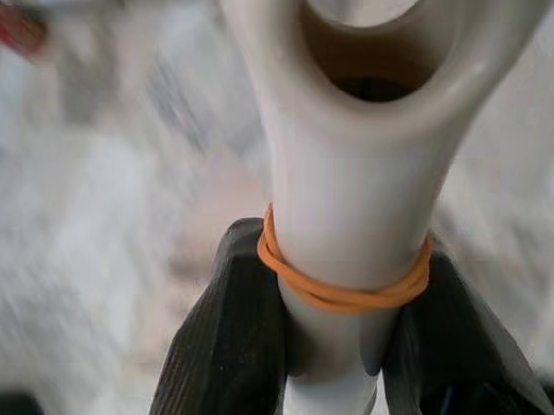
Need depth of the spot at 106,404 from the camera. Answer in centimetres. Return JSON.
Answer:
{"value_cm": 89.3}
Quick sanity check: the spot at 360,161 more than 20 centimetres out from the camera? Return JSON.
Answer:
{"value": false}
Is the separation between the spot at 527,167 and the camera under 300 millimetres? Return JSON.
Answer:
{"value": false}
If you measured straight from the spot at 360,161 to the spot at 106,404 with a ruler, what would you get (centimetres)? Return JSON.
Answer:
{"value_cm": 98.7}
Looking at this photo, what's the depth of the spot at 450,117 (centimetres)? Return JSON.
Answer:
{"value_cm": 6.8}
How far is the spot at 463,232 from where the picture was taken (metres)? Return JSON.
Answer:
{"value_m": 0.653}
